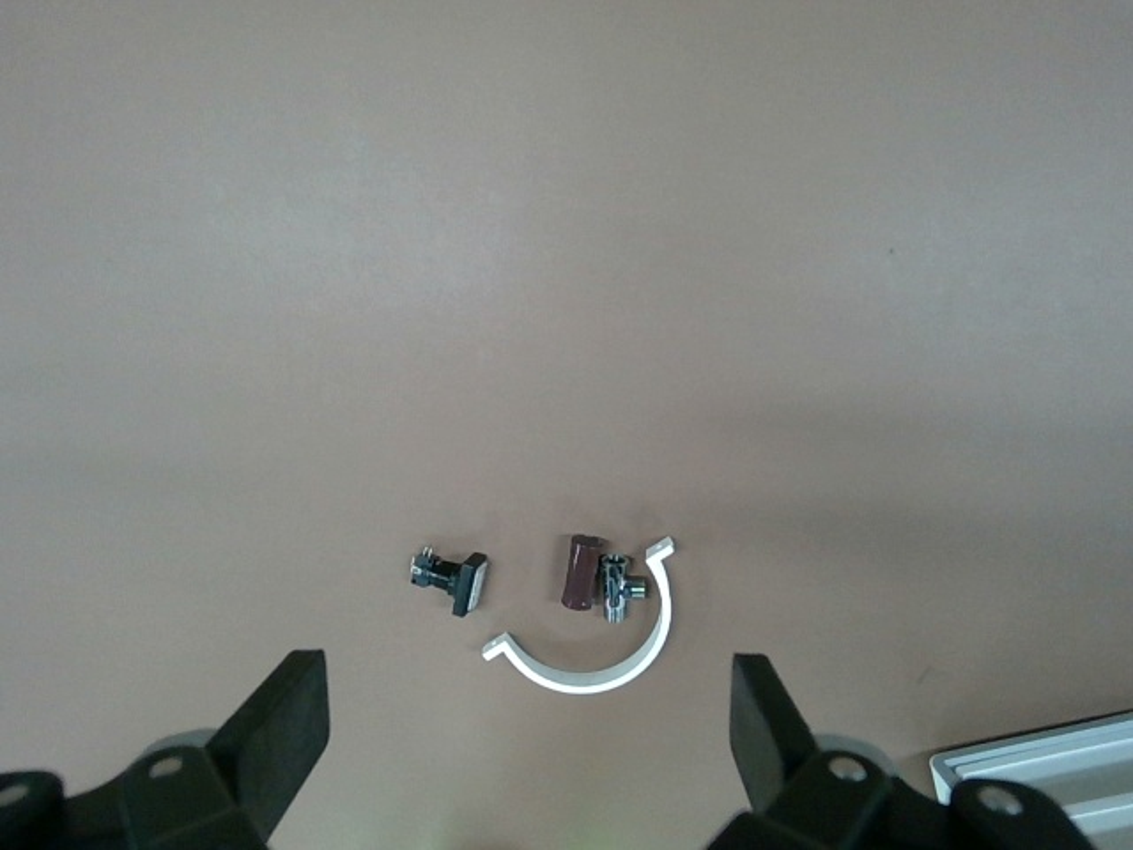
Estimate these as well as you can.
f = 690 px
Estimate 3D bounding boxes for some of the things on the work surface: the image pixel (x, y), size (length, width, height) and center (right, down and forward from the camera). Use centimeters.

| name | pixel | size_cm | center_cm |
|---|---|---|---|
| brown cylinder | [585, 551] | [6.4, 2.7, 2.6] | [1.4, 12.8, 60.7] |
| black metal connector | [620, 588] | [5.8, 3.6, 1.8] | [5.1, 14.5, 61.2] |

